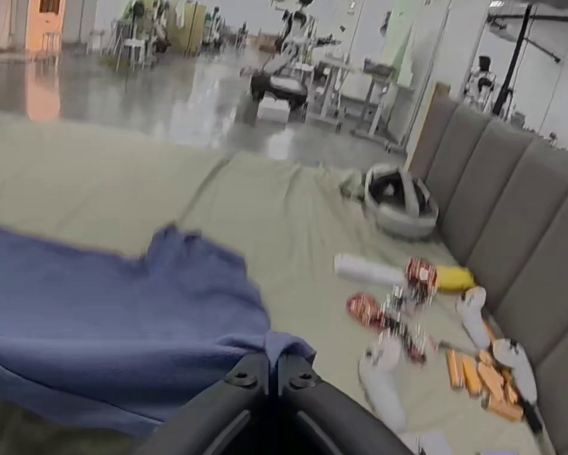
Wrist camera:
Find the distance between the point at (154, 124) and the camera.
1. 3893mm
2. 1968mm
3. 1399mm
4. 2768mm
4.

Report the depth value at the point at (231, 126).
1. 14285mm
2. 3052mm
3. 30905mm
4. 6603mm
2.

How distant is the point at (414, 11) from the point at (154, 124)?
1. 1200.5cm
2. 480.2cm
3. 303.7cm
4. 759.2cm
3.

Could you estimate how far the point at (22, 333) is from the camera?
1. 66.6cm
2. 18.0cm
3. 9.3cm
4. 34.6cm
4.

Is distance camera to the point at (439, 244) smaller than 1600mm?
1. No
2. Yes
2.

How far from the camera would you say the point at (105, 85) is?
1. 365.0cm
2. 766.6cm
1.

